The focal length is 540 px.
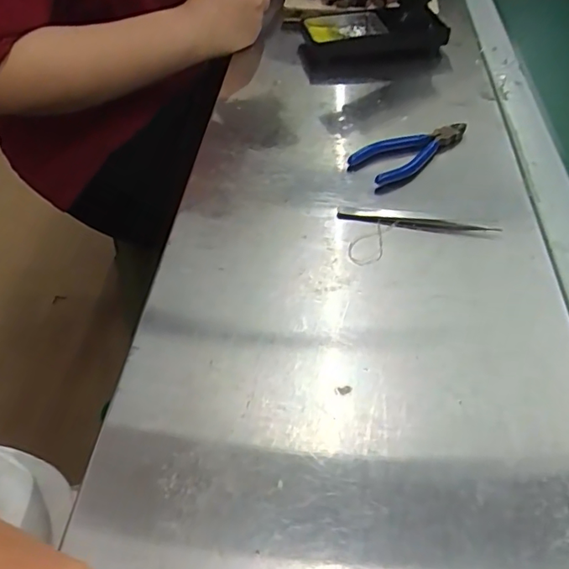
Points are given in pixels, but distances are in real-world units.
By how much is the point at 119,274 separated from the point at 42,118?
67.9 cm

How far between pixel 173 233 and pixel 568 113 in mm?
1051

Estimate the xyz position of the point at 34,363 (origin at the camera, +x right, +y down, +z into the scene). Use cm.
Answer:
(-61.5, 19.5, 133.1)

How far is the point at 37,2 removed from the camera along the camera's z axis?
22.11 inches

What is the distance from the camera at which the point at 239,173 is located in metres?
0.490

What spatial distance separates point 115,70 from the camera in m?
0.650

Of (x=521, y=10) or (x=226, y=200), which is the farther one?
(x=521, y=10)

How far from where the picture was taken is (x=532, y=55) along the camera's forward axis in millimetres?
1030

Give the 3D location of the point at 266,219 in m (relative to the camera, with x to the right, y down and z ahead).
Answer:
(-0.015, -0.053, 0.444)

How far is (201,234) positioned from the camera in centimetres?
43.5

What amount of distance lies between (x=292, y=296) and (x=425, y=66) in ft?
1.242

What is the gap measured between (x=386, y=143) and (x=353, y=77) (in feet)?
0.574

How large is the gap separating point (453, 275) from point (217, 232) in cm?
18.6

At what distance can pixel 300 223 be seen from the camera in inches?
17.40

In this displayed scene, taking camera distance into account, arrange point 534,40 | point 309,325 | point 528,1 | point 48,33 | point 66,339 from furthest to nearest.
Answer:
1. point 66,339
2. point 534,40
3. point 528,1
4. point 48,33
5. point 309,325

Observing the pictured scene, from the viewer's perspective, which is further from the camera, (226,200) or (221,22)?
(221,22)

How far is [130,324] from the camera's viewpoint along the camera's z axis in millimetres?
1298

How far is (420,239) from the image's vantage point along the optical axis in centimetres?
42.8

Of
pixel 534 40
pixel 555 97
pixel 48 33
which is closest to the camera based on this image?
pixel 48 33

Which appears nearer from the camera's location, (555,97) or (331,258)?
(331,258)

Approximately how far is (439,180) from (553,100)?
0.830 meters

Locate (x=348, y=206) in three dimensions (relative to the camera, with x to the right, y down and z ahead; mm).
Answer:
(54, -66, 457)

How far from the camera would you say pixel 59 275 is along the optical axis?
53.72 inches
